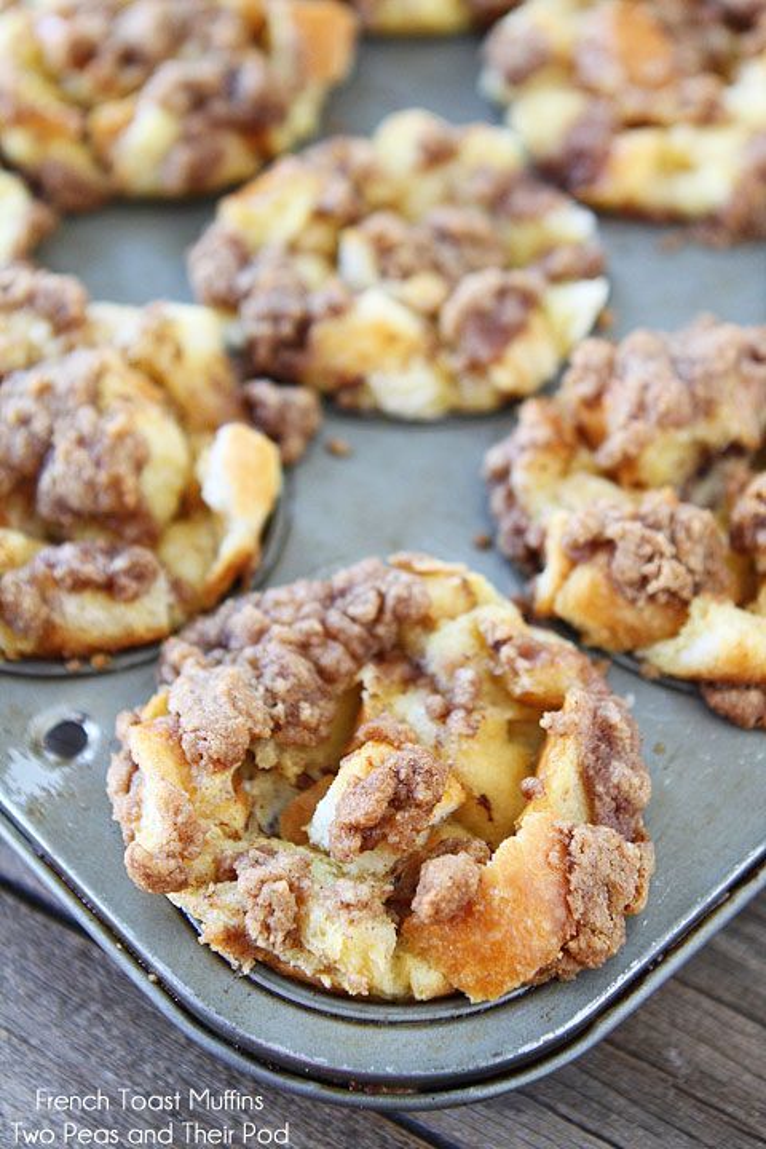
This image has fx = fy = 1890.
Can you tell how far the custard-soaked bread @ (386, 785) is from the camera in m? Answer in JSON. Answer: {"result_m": 0.262}
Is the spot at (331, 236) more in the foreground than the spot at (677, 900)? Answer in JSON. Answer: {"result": false}
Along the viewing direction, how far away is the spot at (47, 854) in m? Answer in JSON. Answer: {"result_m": 0.278}
